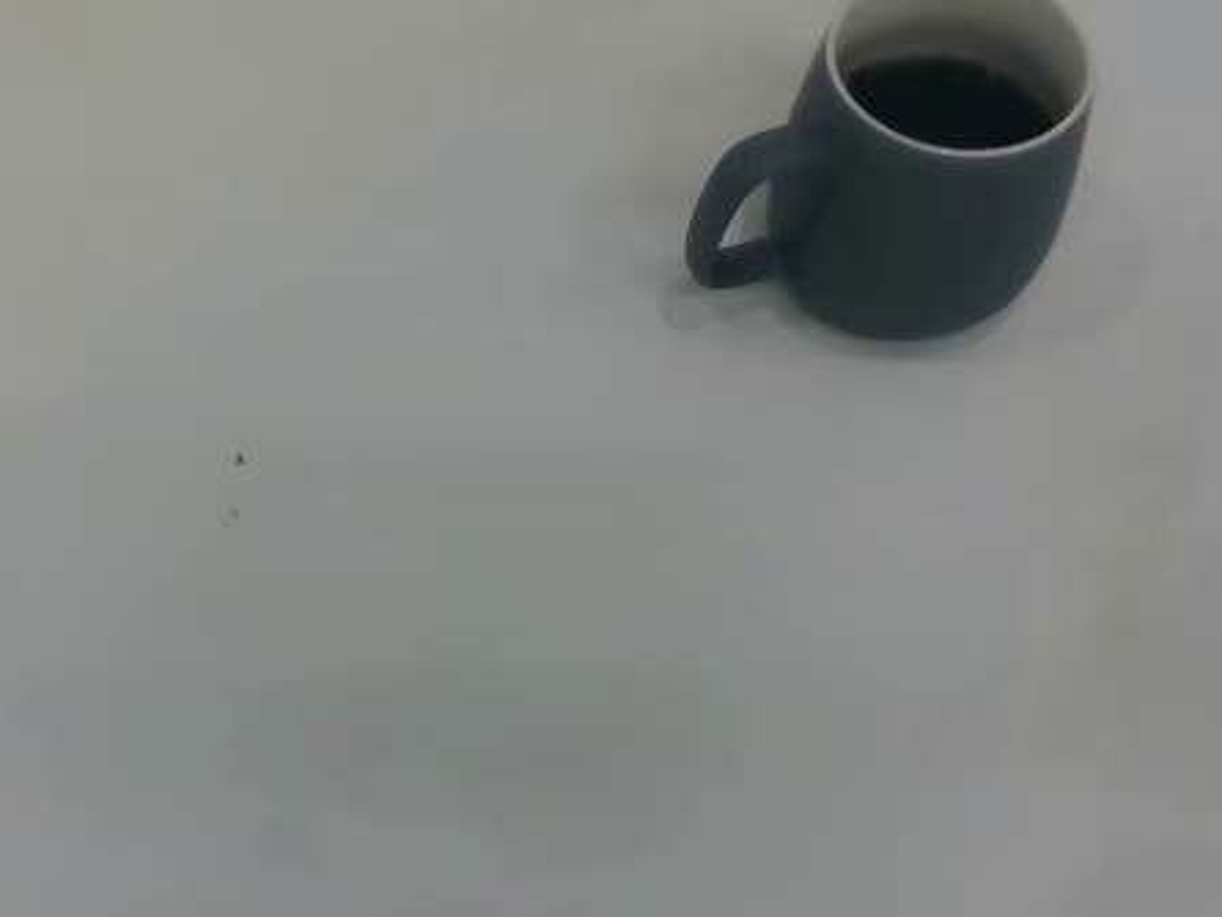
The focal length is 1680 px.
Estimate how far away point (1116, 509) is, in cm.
53.1
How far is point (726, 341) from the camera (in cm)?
56.3
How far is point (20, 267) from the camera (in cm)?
58.3
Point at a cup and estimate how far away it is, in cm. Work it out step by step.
Location: (918, 179)
Edge pixels: (792, 114), (1066, 205)
Size in pixels = sqrt((1066 - 792)^2 + (205 - 114)^2) = 289 px
Physical size: about 9.0 cm
Distance = focal length * physical size / size in pixels = 1680 * 9.0 / 289 = 52.3 cm
